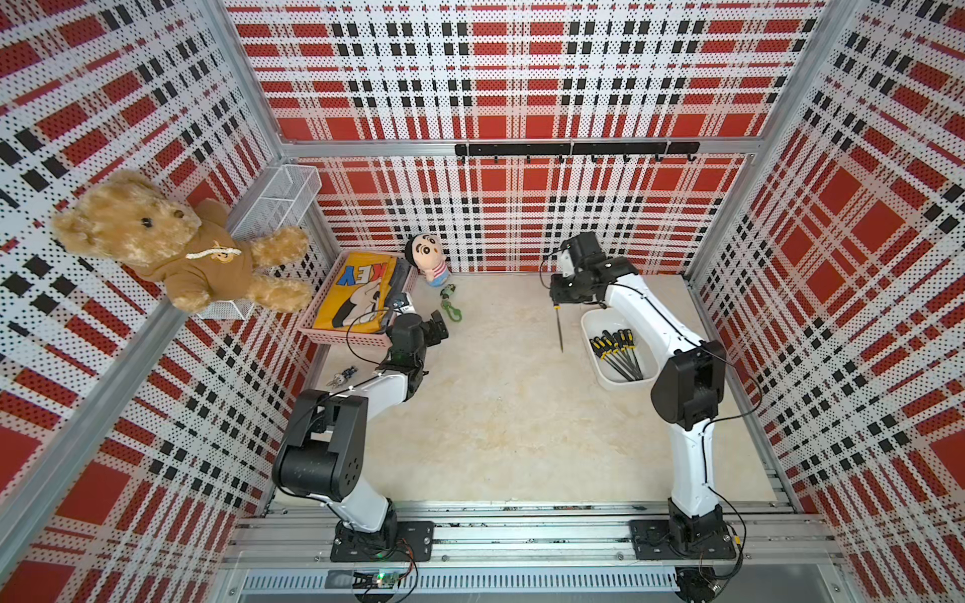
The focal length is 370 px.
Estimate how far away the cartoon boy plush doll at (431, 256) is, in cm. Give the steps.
Actual span ≈ 17.4 cm
Opposite edges: (411, 236), (451, 276)
Span in pixels = √((451 − 411)² + (276 − 236)²) = 57 px
Distance from the camera = focal length × actual span ÷ span in pixels = 370 × 17.4 ÷ 57 = 112.9 cm
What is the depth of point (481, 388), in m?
0.976
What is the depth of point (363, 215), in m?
1.106
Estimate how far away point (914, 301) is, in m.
0.599
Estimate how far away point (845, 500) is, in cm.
72.8
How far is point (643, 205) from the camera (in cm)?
109.0
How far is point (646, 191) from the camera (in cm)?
105.0
